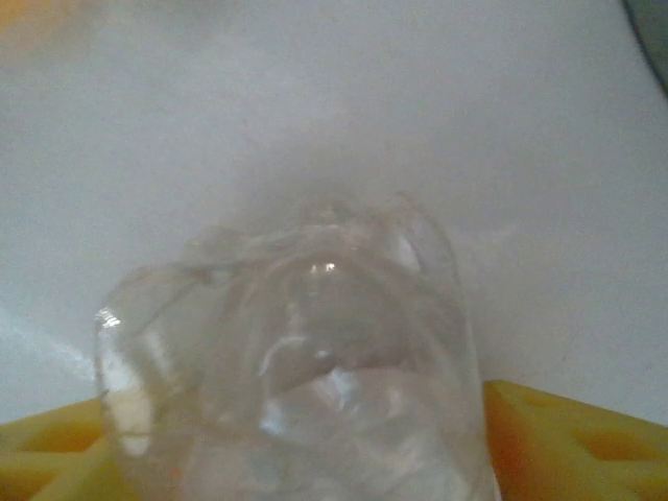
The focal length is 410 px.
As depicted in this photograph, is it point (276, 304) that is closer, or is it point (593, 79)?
point (276, 304)

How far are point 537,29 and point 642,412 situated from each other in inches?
4.21

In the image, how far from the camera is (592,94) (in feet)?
0.325

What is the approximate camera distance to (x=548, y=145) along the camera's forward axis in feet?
0.329

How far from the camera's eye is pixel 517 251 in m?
0.104

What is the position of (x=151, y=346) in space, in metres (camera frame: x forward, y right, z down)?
(0.069, -0.030, 0.016)

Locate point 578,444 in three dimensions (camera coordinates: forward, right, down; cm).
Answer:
(6.4, 3.9, 3.1)

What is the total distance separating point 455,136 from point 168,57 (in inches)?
2.70

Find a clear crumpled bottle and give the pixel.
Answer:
[304,355]

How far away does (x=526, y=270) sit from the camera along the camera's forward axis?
0.343 feet

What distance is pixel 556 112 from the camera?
99 millimetres

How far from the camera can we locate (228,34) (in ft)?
0.300

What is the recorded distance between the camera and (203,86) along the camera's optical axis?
0.304 feet

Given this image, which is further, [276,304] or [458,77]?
[458,77]

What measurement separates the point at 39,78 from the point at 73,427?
0.242ft

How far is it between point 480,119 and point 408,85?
0.019 metres

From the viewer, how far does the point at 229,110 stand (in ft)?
0.309
